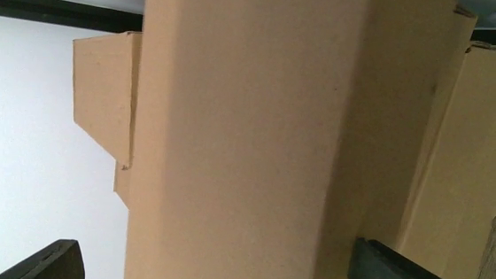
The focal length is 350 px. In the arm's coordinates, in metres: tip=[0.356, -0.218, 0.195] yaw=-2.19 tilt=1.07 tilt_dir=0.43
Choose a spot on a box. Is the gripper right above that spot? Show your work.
Box: at (299, 45)
Going straight down, the gripper lands at: (280, 245)
Gap right in the image ≈ 0.011 m
Gap up in the image ≈ 0.059 m
Image right, in the arm's axes = (cos(yaw), sin(yaw)) = (cos(-2.19), sin(-2.19)) = (-0.580, -0.814)
Image up, in the arm's axes = (-sin(yaw), cos(yaw)) = (0.814, -0.580)
Move = gap right × image right + gap up × image up = 0.011 × (-0.580, -0.814) + 0.059 × (0.814, -0.580) = (0.042, -0.043) m
Goal = tip + move = (0.356, -0.218) + (0.042, -0.043) = (0.398, -0.261) m
Distance to move = √(0.042² + (-0.043)²) = 0.060 m
Lined up (within 0.02 m)? 0.060 ≥ 0.02, so no
